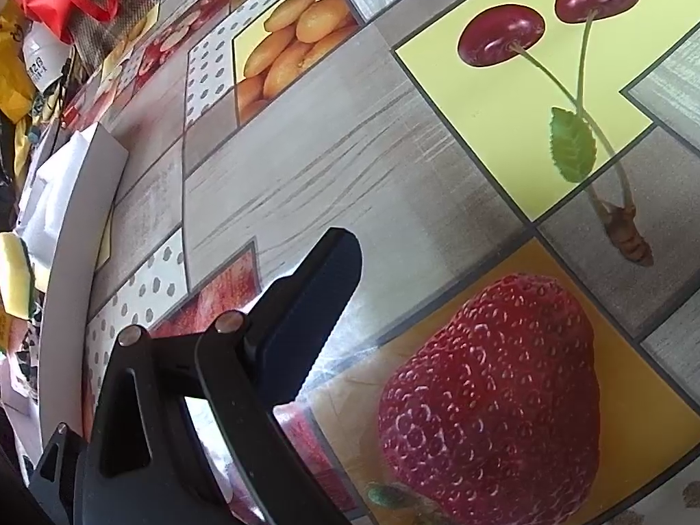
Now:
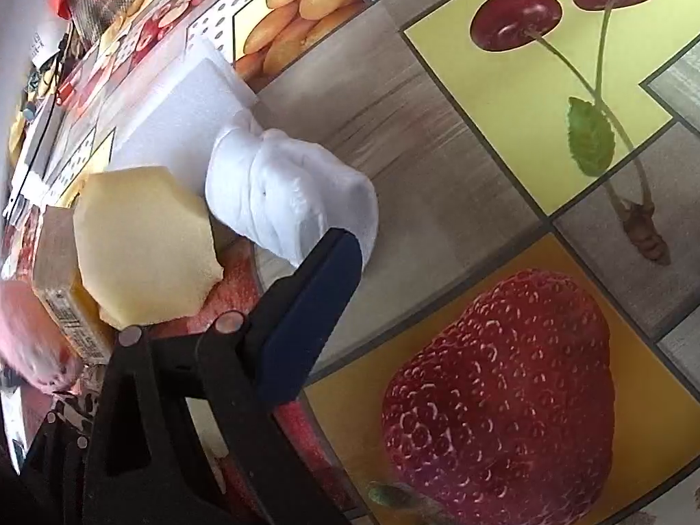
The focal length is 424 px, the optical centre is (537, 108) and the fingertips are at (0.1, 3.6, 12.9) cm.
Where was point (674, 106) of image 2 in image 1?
[654, 111]
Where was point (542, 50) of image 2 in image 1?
[525, 63]
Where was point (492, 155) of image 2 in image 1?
[479, 165]
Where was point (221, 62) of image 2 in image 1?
[222, 85]
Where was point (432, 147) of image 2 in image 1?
[422, 159]
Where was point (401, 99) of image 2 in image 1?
[392, 115]
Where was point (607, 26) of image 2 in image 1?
[588, 37]
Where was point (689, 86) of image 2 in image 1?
[668, 90]
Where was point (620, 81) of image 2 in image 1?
[601, 90]
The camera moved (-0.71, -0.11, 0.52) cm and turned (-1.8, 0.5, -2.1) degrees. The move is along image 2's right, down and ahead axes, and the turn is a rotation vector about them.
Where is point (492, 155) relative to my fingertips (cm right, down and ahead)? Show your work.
Match in image 1: (479, 165)
Lens distortion: small
Corrected for the turn = (479, 165) rotated by (1.8, -0.5, 2.1) degrees = (474, 149)
Disparity in x = 474 - 492 = -18 px
Pixels from centre = 474 - 537 = -63 px
Depth = (focal length * move right - pixels from centre * move ahead) / disparity = (424 * (-0.71) - (-63) * 0.52) / (-18) = (-301.04 - (-32.76)) / (-18) = -268.28 / (-18) = 14.9 cm
Right of the camera = (x - centre x) * depth / focal length = (492 - 537) * 14.9 / 424 = -1.6 cm
Down from the camera = (y - centre y) * depth / focal length = (155 - 108) * 14.9 / 424 = 1.7 cm
From the fingertips = (right, down, depth) - fingertips = (-1.6, 1.7, 14.9) - (0.1, 3.6, 12.9) = (-1.7, -1.9, 2.0) cm
Between the fingers? no
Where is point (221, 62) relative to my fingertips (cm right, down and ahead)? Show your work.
Match in image 1: (222, 85)
Lens distortion: too large to triangulate
Estimated depth: about 15.9 cm
Right of the camera: about -15.0 cm
Down from the camera: about -2.2 cm
From the fingertips = (right, down, depth) - fingertips = (-15.0, -2.2, 15.9) - (0.1, 3.6, 12.9) = (-15.1, -5.8, 3.0) cm
Between the fingers? no
